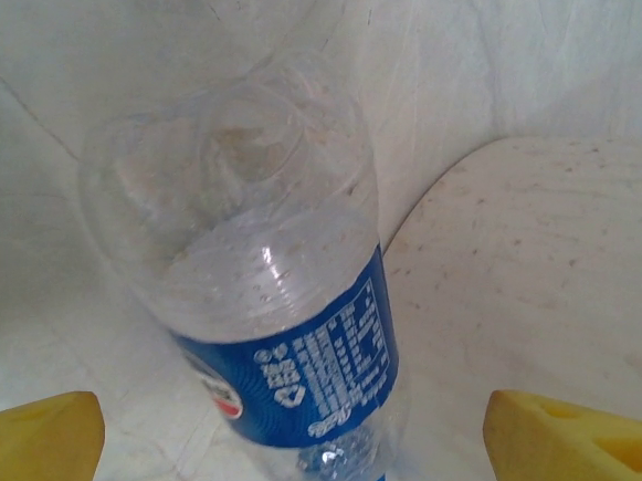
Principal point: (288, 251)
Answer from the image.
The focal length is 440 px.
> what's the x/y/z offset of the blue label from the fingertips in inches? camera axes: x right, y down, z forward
(0.1, -0.2, 0.2)
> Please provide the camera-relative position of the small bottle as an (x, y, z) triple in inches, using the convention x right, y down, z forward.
(-0.1, 0.8, 3.5)
